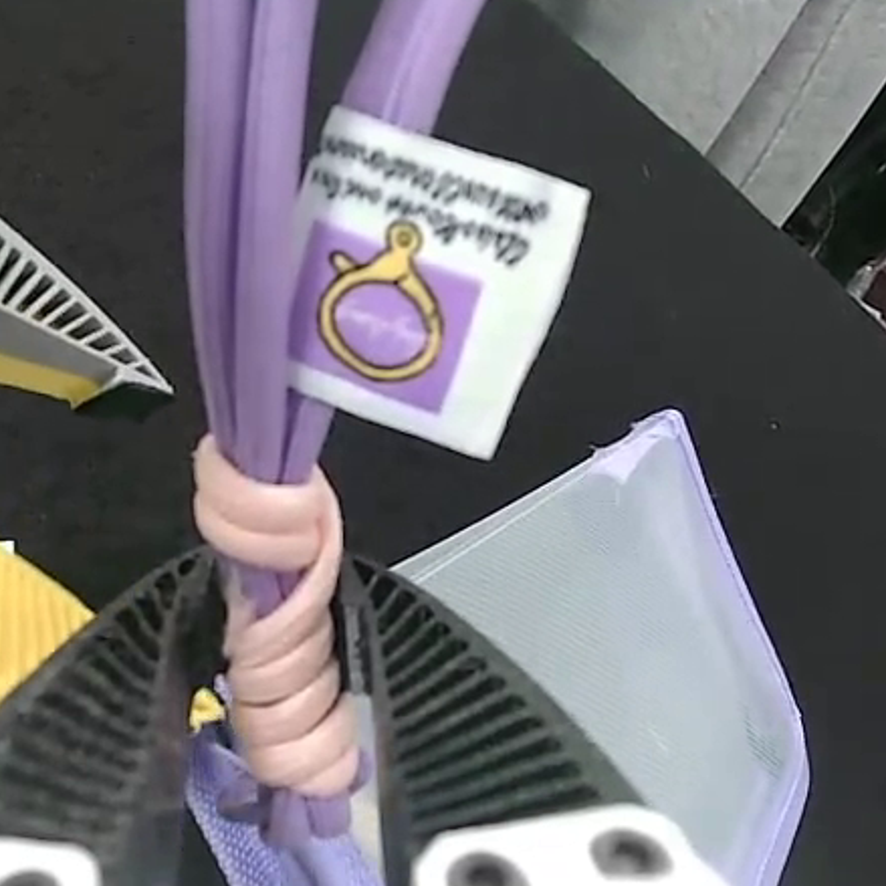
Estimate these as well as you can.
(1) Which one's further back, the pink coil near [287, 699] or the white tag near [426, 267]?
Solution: pink coil
